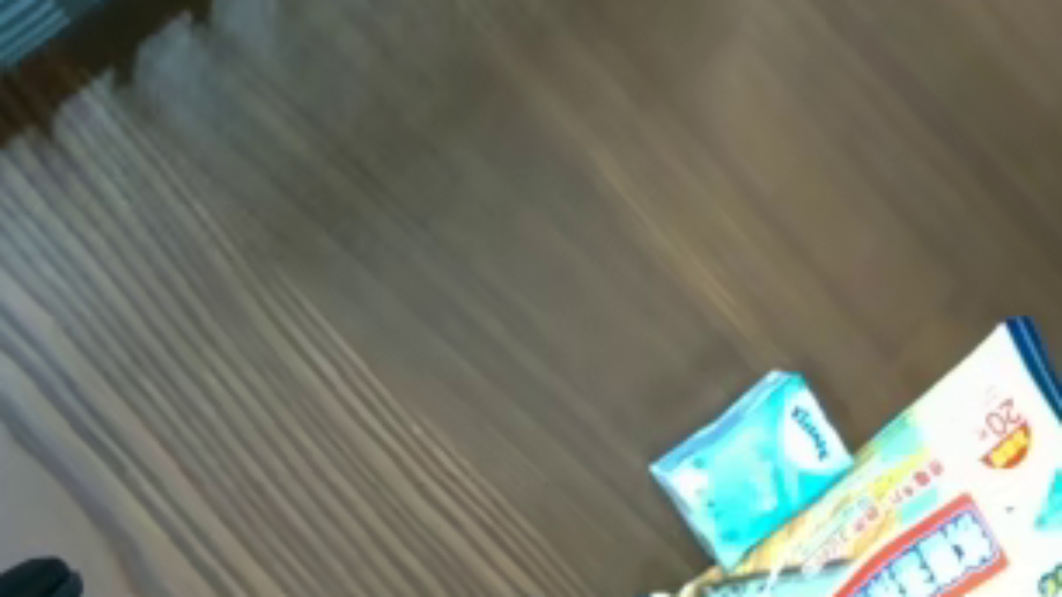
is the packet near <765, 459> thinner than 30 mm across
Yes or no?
no
